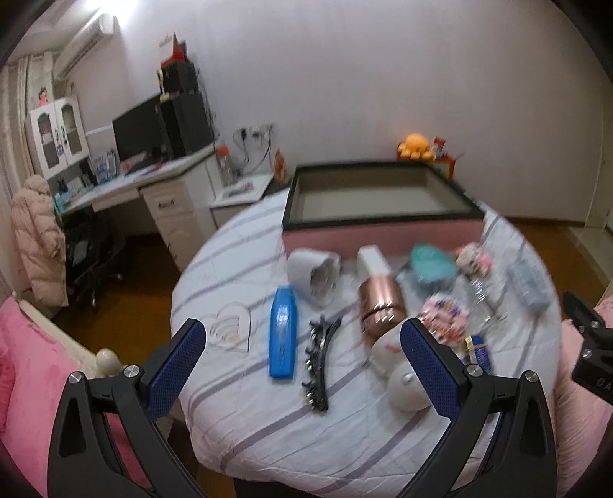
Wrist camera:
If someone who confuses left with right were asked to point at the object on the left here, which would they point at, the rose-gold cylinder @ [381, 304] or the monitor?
The rose-gold cylinder
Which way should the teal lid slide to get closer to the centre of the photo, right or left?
Left
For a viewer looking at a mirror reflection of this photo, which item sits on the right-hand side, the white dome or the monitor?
The monitor
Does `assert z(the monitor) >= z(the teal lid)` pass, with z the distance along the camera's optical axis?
Yes
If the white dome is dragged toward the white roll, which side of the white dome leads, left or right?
Left
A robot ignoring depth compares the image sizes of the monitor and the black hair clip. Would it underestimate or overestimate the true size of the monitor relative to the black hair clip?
Underestimate
